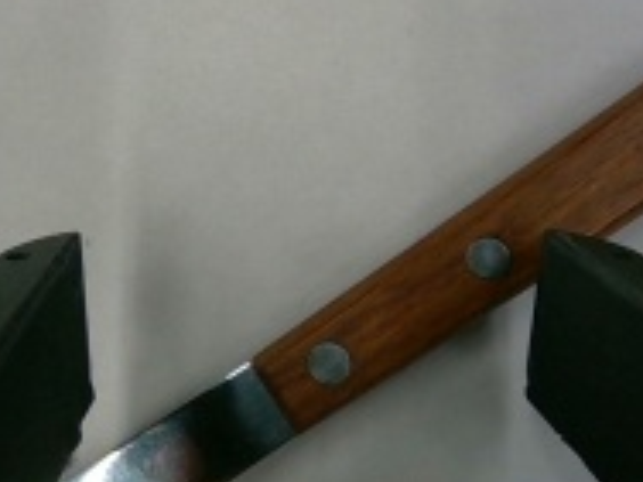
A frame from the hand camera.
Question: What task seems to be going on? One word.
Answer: Grasping

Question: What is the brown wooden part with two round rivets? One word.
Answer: Handle

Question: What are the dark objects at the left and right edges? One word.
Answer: Gripper

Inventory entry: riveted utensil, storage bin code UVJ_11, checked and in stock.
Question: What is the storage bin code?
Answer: The storage bin code is UVJ_11.

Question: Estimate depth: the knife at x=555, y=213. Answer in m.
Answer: The knife at x=555, y=213 is at a depth of 0.109 m.

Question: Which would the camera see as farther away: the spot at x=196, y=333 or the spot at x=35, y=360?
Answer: Of the spot at x=196, y=333 and the spot at x=35, y=360, the one with the larger depth is the spot at x=196, y=333.

